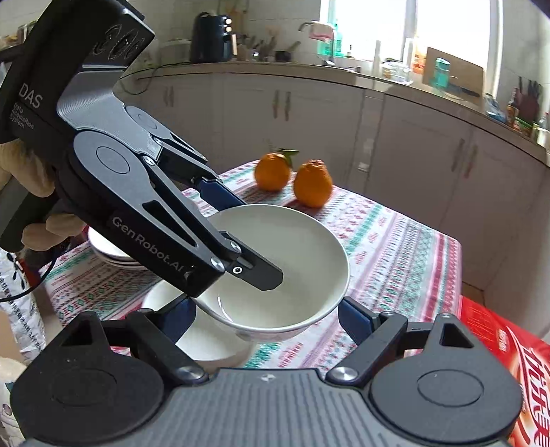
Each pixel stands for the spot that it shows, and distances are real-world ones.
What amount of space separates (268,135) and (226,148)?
29.2cm

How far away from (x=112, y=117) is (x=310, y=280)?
16.0 cm

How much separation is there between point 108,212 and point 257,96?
1.257 m

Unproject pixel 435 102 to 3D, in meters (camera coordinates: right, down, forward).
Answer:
(0.592, -0.451, 0.756)

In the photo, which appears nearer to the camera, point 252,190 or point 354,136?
point 252,190

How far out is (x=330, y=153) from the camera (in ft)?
3.682

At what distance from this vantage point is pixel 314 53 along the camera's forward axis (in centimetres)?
134.7

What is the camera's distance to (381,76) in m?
1.173

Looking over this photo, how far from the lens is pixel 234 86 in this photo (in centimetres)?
120.6

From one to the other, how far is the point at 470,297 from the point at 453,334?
48.81 inches

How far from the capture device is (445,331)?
75mm

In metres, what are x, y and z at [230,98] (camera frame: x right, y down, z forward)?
(-0.231, -0.658, 1.252)

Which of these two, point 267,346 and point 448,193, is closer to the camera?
point 267,346

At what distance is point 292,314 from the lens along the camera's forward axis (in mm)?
164

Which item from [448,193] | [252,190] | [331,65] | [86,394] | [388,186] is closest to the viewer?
[86,394]

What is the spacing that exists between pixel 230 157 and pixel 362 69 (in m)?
0.918

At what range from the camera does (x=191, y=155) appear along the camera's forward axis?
0.634 feet

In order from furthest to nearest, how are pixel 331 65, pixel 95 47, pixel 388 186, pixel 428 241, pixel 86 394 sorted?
pixel 331 65, pixel 388 186, pixel 428 241, pixel 95 47, pixel 86 394

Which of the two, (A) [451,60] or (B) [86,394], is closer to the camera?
(B) [86,394]

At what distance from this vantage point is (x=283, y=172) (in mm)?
529

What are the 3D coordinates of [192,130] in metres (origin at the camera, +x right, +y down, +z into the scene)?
(-0.501, -0.576, 1.491)

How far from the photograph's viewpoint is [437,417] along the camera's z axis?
0.034 m

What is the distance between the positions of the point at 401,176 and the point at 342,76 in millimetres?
475
